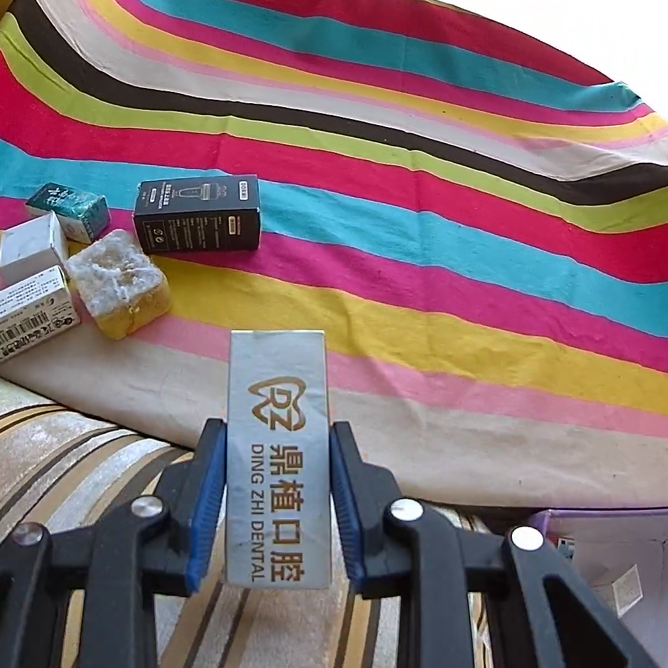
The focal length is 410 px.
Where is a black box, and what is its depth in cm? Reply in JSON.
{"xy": [205, 213], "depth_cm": 24.9}
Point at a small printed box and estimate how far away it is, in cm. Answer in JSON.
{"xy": [278, 520], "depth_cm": 10.2}
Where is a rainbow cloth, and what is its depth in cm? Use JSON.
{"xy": [510, 252], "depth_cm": 30.6}
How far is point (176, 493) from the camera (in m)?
0.082
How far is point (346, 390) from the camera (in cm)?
22.7
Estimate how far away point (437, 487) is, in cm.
19.7
